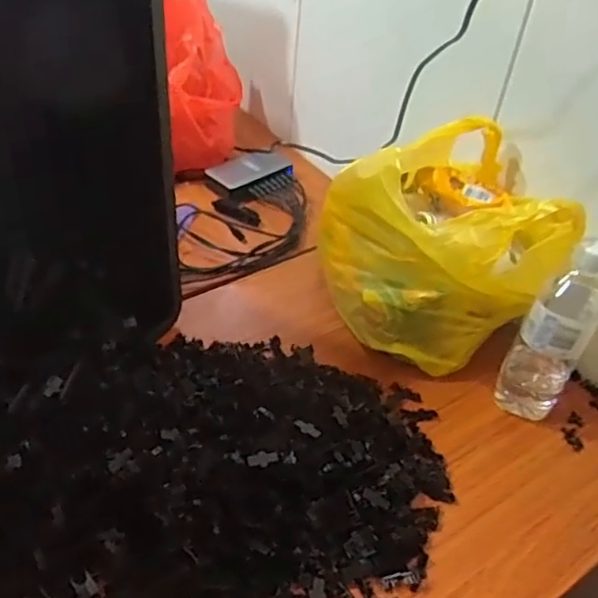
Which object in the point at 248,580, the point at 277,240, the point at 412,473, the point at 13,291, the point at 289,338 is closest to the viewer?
the point at 248,580

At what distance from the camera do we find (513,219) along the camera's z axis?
564mm

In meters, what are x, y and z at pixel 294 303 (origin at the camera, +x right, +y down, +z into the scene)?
(-0.006, 0.006, 0.805)

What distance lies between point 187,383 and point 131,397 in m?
0.056

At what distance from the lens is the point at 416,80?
69.9cm

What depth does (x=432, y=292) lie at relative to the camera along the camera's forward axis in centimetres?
65.7

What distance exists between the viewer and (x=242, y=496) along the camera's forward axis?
20.32 inches

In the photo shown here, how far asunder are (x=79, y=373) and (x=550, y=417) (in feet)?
1.653

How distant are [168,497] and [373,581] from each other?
0.616ft

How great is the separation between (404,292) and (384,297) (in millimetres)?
22

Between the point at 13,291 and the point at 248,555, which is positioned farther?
the point at 13,291

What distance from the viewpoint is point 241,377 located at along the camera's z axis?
633 mm

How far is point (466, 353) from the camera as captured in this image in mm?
714

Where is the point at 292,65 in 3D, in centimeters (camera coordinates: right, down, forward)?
(-1.2, -39.5, 106.9)

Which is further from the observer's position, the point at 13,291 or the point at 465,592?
the point at 13,291

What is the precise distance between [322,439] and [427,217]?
282 millimetres

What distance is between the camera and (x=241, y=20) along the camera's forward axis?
3.832 ft

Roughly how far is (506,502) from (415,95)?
17.52 inches

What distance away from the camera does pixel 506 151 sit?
2.456ft

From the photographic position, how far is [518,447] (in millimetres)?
660

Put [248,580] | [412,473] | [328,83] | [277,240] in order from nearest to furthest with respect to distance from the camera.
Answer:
[248,580], [412,473], [277,240], [328,83]

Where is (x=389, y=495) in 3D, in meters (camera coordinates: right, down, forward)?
(0.081, 0.176, 0.553)

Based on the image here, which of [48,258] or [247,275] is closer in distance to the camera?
[48,258]
